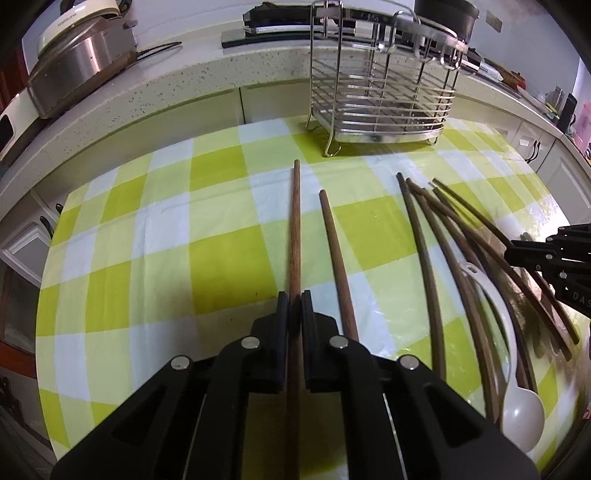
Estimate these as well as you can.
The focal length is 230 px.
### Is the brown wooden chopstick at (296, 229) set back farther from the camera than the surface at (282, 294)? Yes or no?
Yes.

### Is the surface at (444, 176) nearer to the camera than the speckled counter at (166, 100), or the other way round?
The speckled counter at (166, 100).

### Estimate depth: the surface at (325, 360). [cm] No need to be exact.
7 cm.

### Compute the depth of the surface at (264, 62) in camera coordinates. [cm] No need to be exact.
18 cm.

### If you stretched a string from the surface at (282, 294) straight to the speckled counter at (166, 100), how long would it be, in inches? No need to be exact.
9 in.

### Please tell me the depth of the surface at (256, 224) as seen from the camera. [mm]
169 mm.

